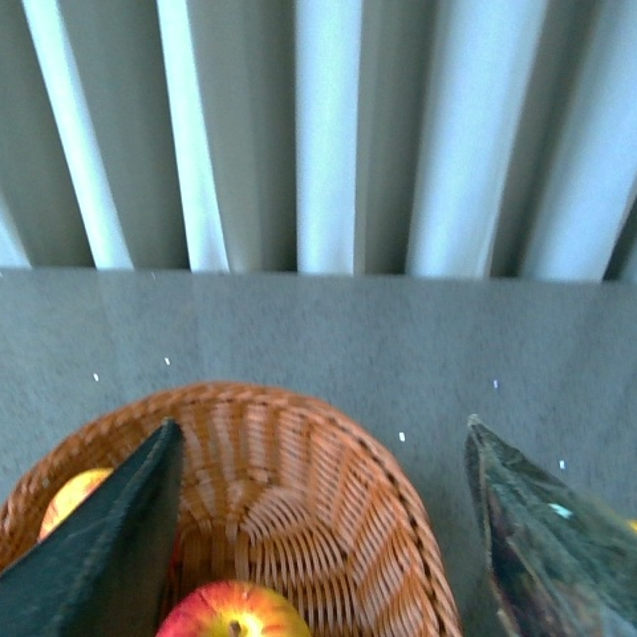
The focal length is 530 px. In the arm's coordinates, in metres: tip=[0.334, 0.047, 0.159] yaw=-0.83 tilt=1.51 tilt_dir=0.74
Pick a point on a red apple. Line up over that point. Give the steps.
Red apple: at (224, 609)
Spot straight below the gripper: below the picture
Offset right in the picture ~ -0.029 m
Offset up in the picture ~ 0.050 m
Picture right, in the arm's axes = (cos(yaw), sin(yaw)) = (cos(-0.83), sin(-0.83)) = (0.675, -0.738)
Picture up, in the arm's axes = (-sin(yaw), cos(yaw)) = (0.738, 0.675)
Move = offset right * picture right + offset up * picture up = -0.029 * (0.675, -0.738) + 0.050 * (0.738, 0.675) = (0.017, 0.055) m
Goal = tip + move = (0.334, 0.047) + (0.017, 0.055) = (0.351, 0.102) m
Length of the move = sqrt(0.017**2 + 0.055**2) = 0.058 m
Lined up before the move (within 0.02 m)? 0.058 >= 0.02, so no
